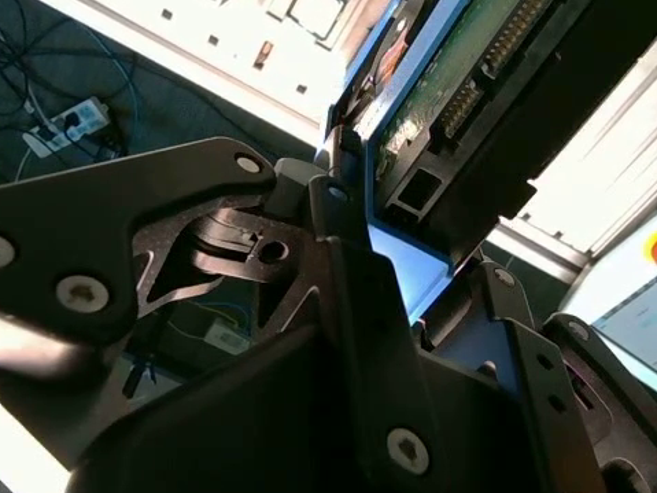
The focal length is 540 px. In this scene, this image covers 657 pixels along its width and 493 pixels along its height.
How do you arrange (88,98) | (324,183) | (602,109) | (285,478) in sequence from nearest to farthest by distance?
(285,478)
(324,183)
(602,109)
(88,98)

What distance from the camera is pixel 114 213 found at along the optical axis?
83mm

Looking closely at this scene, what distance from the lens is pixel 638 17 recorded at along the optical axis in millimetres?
102

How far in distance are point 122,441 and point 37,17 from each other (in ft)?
4.695

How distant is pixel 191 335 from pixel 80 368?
174.1cm

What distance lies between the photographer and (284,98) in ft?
1.491

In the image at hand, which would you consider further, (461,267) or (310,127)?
(310,127)

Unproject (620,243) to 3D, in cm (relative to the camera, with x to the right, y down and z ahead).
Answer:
(26.6, -0.2, 48.2)

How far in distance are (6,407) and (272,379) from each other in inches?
1.24

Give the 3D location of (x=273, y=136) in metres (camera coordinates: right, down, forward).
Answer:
(-0.135, -0.274, 1.350)

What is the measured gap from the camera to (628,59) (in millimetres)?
107

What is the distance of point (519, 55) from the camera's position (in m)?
0.113

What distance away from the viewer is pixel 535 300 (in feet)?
5.199

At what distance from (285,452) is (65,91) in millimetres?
1457

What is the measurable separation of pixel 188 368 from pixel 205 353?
98 millimetres

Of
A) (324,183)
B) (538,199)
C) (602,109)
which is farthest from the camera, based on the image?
(538,199)

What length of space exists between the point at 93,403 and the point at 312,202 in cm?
5.8

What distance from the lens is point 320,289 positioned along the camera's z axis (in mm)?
94

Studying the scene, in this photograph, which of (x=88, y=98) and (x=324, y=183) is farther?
(x=88, y=98)

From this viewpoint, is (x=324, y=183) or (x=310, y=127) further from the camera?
(x=310, y=127)

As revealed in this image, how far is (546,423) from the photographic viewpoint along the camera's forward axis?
0.276ft

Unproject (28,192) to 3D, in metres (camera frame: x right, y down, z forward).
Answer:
(-0.043, -0.008, 0.079)

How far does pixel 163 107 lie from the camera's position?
1324 mm
